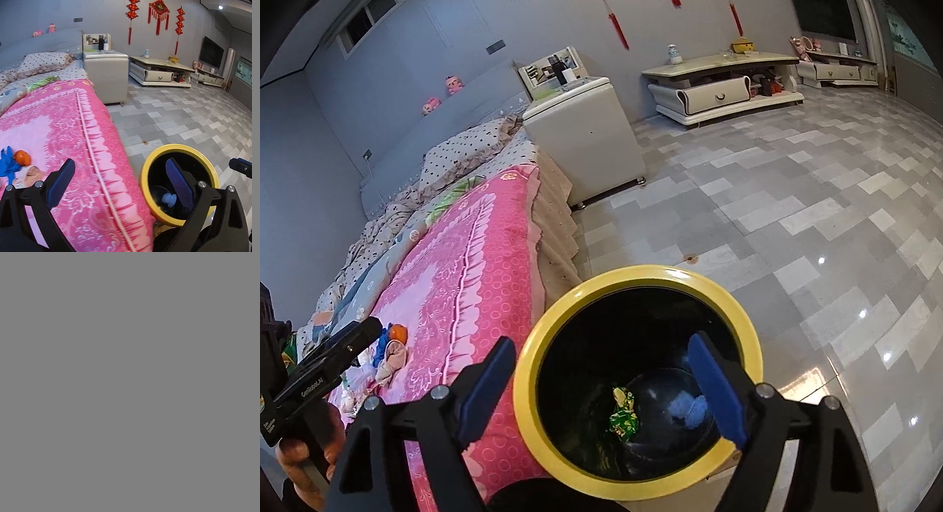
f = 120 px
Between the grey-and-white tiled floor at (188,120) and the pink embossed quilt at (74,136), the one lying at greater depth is the grey-and-white tiled floor.
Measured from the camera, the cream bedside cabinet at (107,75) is four feet away.
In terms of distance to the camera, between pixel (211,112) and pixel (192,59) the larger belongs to pixel (192,59).
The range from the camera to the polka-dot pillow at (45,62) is four feet.
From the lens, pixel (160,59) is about seven feet away.
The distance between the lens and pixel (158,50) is seven feet.
